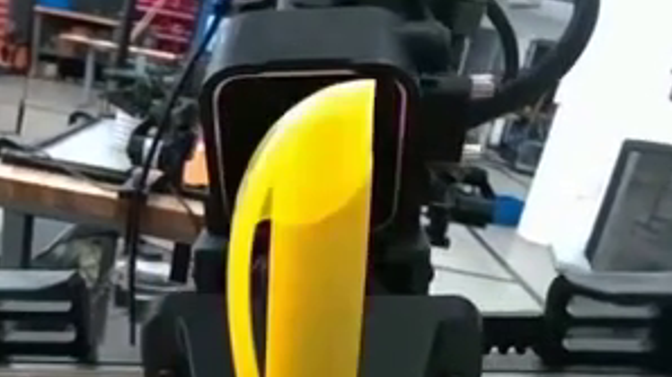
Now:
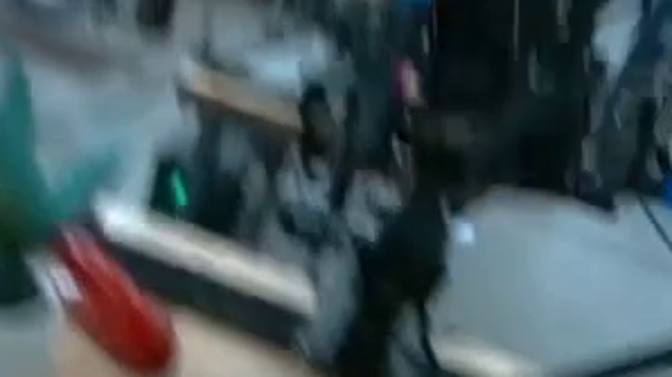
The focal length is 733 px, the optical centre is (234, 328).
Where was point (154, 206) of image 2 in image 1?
out of view
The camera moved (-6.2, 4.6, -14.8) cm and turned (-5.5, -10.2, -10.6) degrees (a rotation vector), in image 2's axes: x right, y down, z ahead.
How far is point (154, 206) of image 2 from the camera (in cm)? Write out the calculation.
Same point in image 1: out of view, so can't triangulate
Estimated depth ≈ 216.7 cm
